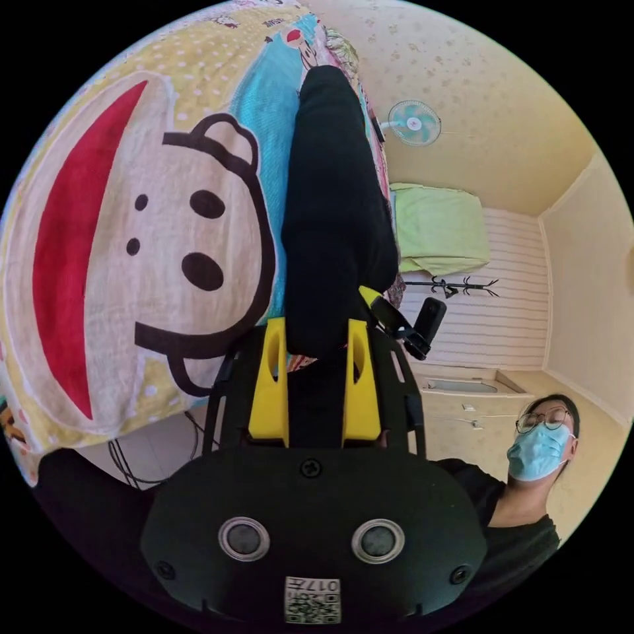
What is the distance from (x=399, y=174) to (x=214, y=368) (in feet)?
7.54

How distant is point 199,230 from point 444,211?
2360 millimetres

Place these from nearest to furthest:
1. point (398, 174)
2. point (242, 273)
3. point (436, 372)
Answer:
point (242, 273), point (398, 174), point (436, 372)

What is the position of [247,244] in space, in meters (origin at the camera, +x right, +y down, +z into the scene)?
(-0.043, -0.048, 0.102)

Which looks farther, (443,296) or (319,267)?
(443,296)

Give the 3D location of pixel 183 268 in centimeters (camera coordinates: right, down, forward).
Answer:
(-6.2, -2.5, 7.0)

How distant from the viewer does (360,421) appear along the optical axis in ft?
0.21

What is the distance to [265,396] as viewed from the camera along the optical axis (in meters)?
0.07

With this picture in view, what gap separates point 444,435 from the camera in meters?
0.78

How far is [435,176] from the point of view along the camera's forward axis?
1370 millimetres

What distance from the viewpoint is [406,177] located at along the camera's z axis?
151.4 centimetres

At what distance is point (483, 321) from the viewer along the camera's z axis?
1732 mm

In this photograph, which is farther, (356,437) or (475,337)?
(475,337)

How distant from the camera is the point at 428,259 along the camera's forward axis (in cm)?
171.5

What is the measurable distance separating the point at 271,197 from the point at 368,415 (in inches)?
5.98

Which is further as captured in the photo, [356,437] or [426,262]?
[426,262]

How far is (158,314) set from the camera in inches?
2.47

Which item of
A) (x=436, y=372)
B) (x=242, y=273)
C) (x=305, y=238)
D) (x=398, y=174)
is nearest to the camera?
(x=242, y=273)

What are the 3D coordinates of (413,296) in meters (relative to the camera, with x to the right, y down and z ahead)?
(1.160, -0.323, 2.107)

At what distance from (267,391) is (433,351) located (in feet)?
8.12

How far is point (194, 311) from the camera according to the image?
7.7 cm

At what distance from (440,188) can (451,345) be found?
188.1 cm

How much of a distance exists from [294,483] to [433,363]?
2.56m
